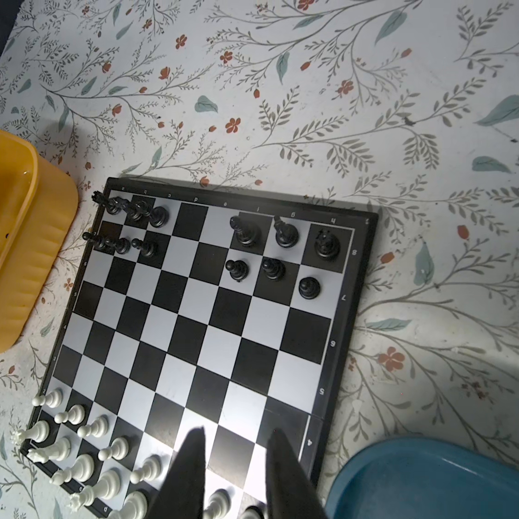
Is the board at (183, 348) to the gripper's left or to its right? left
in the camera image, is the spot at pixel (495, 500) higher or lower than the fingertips lower
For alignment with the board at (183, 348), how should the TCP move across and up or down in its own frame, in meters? left 0.043, down 0.088
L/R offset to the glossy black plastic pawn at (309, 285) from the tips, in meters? right 0.053
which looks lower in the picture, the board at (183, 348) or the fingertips the fingertips
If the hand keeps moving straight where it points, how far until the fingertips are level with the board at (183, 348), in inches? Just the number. 5.8
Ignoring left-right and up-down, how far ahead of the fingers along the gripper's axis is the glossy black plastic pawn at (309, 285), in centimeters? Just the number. 12.7
